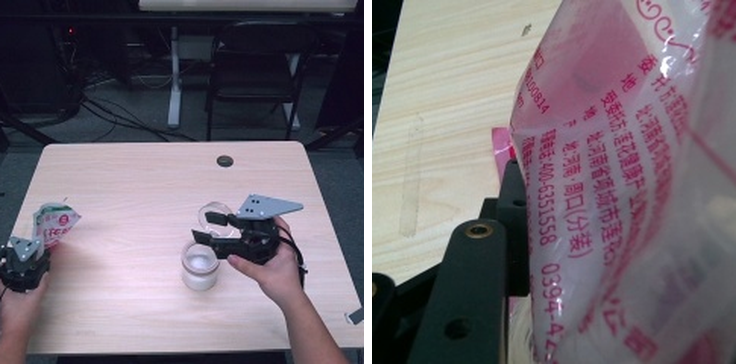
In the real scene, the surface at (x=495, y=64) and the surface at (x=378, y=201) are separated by 12.0 centimeters, point to point.
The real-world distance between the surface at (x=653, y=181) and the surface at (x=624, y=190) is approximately 0.7 centimeters.
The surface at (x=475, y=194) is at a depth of 17.2 centimeters.
